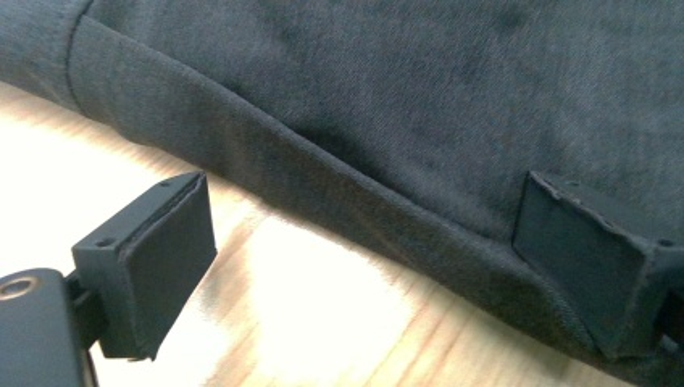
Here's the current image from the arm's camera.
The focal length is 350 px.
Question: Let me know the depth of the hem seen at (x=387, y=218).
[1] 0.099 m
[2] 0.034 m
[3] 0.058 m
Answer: 1

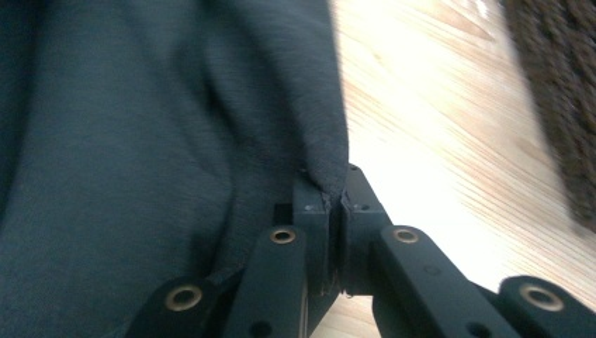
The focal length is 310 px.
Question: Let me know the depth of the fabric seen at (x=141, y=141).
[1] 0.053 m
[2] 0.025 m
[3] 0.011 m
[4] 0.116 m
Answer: 4

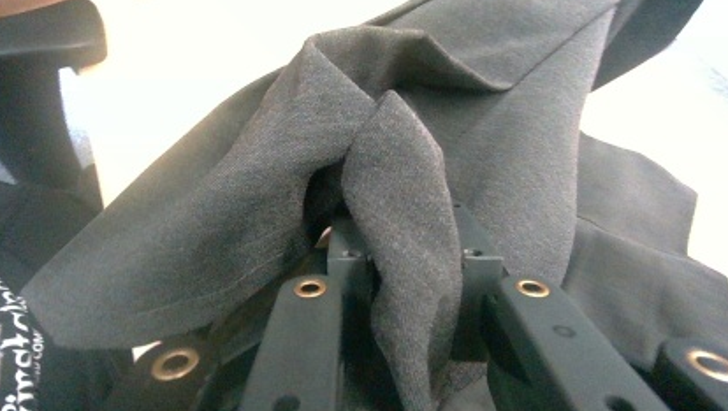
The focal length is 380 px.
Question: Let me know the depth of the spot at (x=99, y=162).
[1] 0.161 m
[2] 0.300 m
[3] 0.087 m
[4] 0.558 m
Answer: 2

